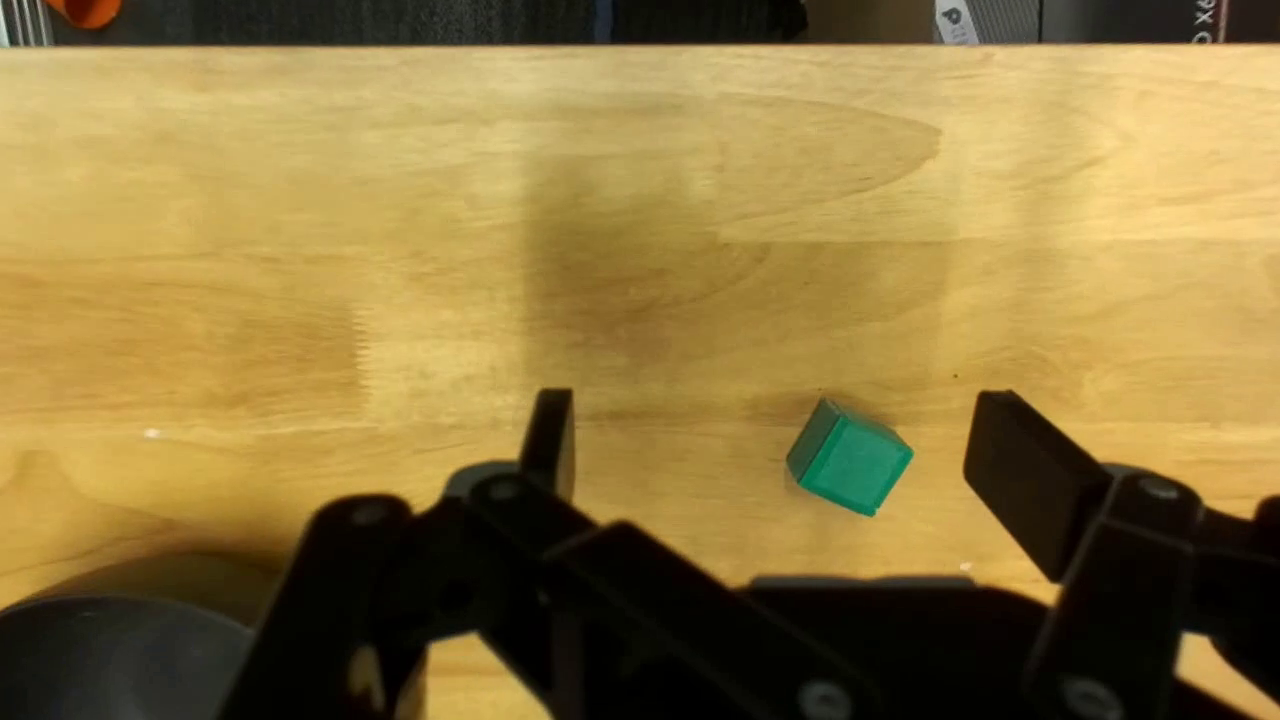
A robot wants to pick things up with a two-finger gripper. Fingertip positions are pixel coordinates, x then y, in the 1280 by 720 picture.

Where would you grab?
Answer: [[767, 420], [914, 477]]

